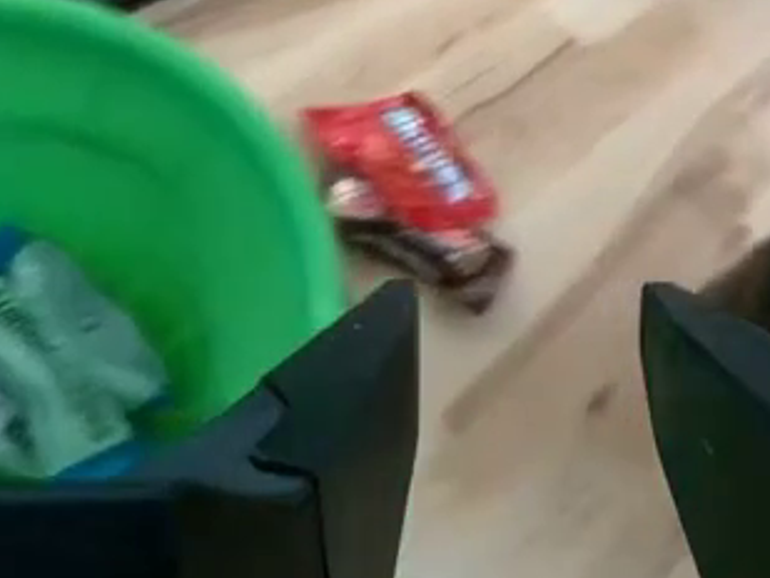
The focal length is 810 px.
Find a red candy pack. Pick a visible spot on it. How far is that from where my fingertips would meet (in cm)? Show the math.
Where the fingertips would meet: at (535, 315), depth: about 11.0 cm
Red candy pack: at (385, 138), depth: about 38.0 cm
Forward = object depth - fingertip depth = 38.0 - 11.0 = 27.0 cm
Right of the fingertips: about -4.6 cm
Down from the fingertips: about -3.6 cm
Distance = sqrt(forward^2 + right^2 + down^2) = sqrt(27.0^2 + (-4.6)^2 + (-3.6)^2) = 27.6 cm
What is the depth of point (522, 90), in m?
0.447
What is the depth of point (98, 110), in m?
0.235
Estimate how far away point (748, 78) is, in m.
0.533
